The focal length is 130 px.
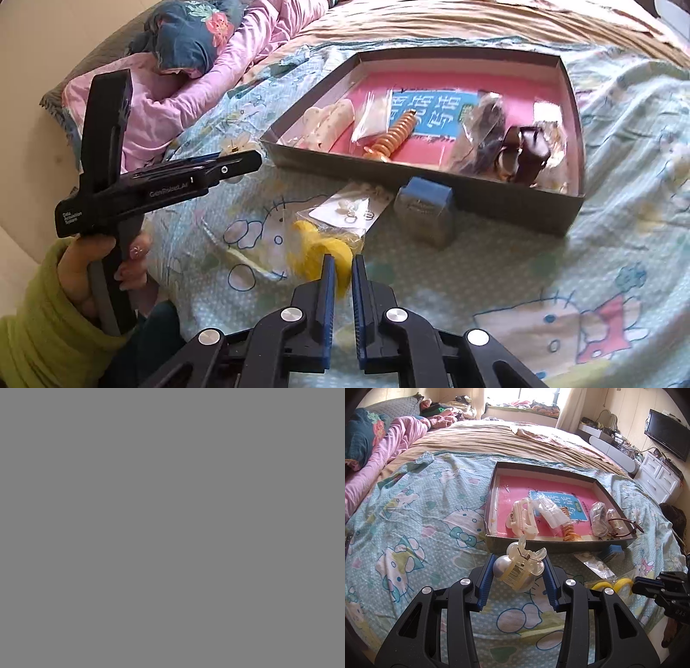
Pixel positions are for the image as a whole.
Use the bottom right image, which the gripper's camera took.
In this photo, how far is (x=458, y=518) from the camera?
0.207 metres

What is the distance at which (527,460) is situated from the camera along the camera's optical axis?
422 millimetres

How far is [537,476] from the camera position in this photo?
32.9cm

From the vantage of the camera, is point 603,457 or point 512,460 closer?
point 512,460

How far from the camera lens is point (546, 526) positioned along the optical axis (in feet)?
0.744

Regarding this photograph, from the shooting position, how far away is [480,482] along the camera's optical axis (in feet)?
0.945

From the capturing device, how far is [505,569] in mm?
100

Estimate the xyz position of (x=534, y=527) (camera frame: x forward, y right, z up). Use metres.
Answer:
(0.185, 0.024, -0.002)

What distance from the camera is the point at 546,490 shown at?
0.302m

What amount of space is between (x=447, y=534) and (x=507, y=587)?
119 mm

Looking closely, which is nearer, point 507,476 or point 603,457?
point 507,476

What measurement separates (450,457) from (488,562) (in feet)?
1.422

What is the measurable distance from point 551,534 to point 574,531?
5.2 centimetres

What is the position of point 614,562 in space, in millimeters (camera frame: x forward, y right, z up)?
(195, 184, -71)

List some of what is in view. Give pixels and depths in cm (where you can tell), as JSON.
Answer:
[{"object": "box", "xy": [548, 546]}, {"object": "window", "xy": [537, 396]}, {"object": "bed", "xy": [416, 526], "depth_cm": 18.6}]

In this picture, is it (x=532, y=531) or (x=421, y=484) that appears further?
(x=421, y=484)

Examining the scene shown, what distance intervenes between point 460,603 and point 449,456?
48.0 cm

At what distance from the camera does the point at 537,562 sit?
0.342 ft
